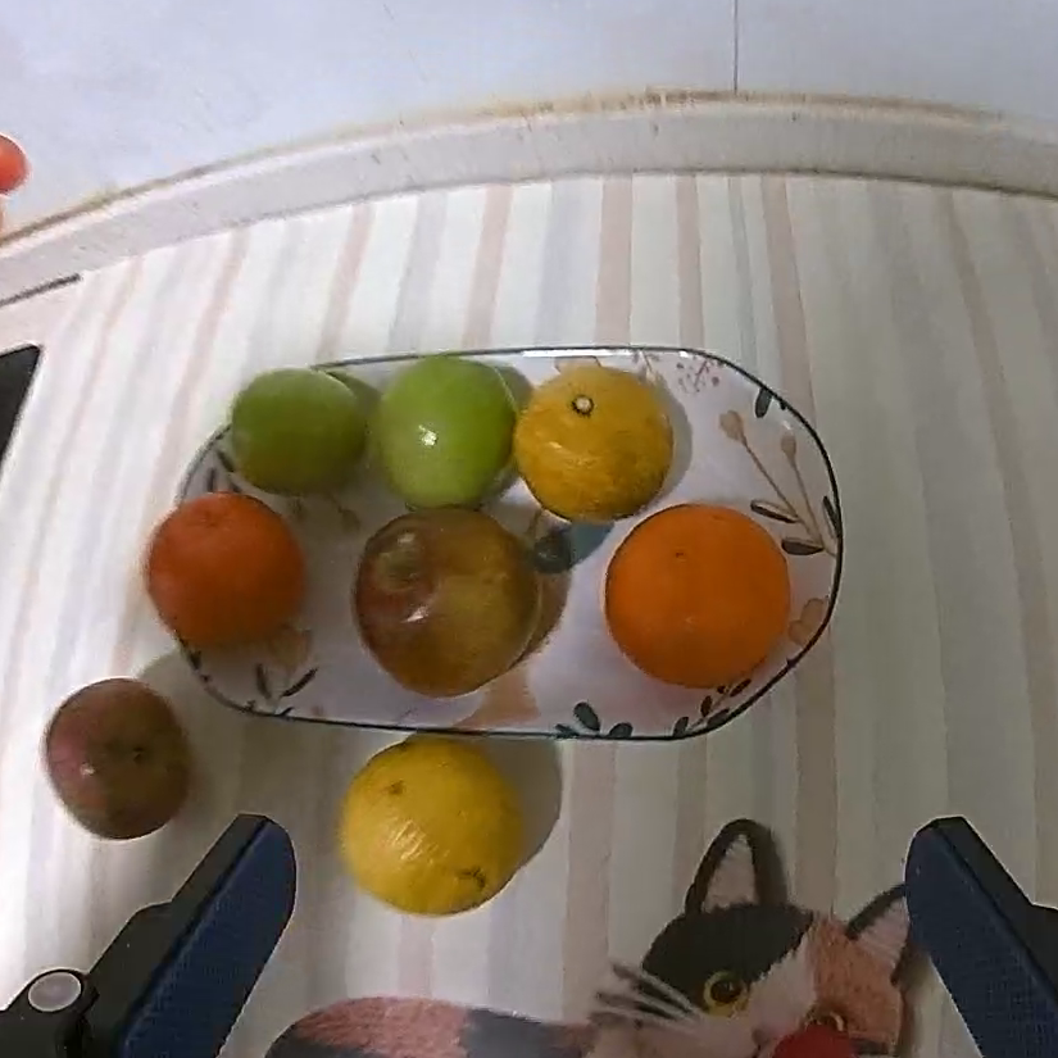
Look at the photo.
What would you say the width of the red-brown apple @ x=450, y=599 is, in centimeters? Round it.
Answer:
about 6 centimeters
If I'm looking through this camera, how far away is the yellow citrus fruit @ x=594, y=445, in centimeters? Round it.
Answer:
about 27 centimeters
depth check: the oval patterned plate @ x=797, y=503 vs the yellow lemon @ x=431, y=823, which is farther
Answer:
the oval patterned plate
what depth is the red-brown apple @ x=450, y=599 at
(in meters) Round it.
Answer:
about 0.25 meters
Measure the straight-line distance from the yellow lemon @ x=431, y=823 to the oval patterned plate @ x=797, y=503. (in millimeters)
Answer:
about 175 millimeters
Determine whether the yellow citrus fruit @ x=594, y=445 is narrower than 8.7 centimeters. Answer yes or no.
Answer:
yes
